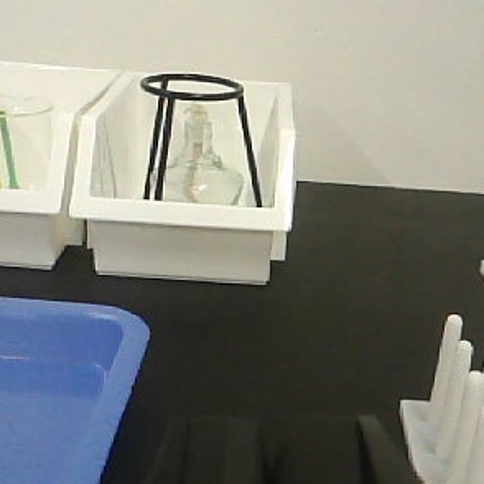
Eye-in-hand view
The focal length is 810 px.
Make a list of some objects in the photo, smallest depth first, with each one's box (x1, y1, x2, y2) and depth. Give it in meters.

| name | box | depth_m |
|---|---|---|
| white plastic bin | [71, 72, 295, 283] | 0.583 |
| black metal ring stand | [140, 72, 263, 207] | 0.658 |

